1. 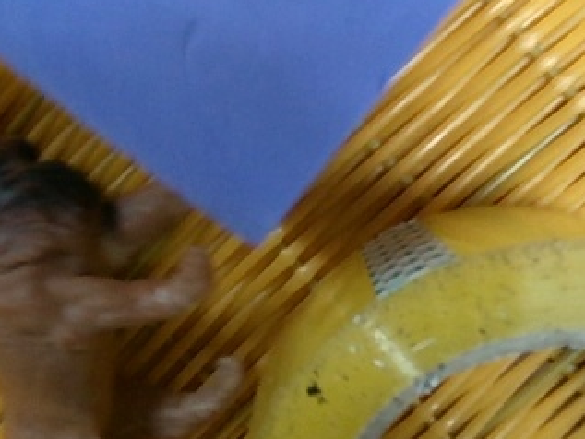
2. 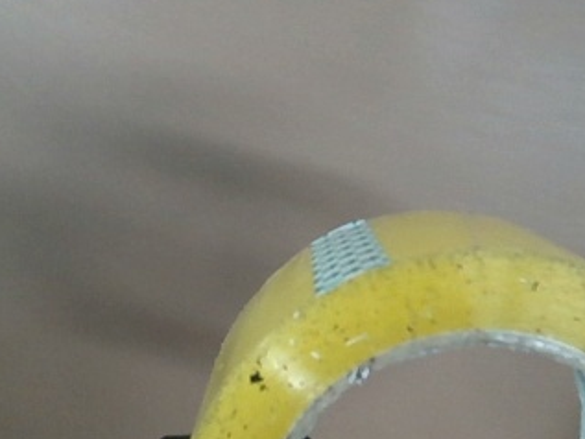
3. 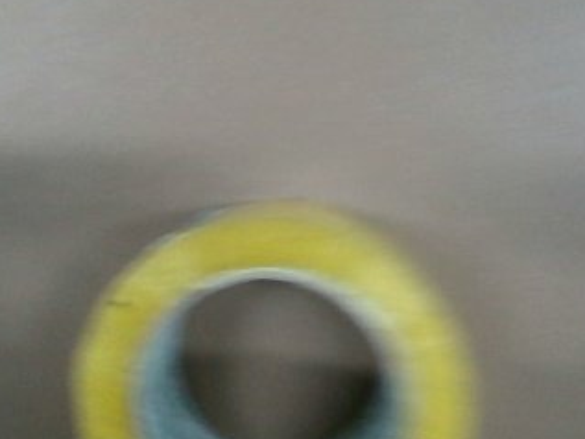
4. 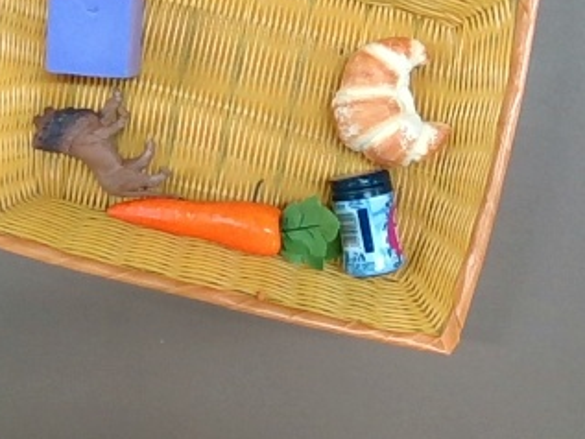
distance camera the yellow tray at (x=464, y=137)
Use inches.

That's 21.7 inches.

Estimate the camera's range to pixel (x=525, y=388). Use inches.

Roughly 23.8 inches from the viewpoint.

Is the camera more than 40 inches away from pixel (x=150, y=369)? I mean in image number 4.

Nope

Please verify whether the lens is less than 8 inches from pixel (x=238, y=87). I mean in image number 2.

Nope

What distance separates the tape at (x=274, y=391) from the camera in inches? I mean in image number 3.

Around 9.3 inches.

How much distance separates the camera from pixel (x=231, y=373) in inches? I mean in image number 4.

Close to 23.8 inches.

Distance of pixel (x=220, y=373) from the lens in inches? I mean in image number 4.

About 23.8 inches from the camera.

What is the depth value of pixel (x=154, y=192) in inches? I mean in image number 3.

The depth is 8.9 inches.

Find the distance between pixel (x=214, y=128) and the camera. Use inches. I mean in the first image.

Looks like 4.0 inches.

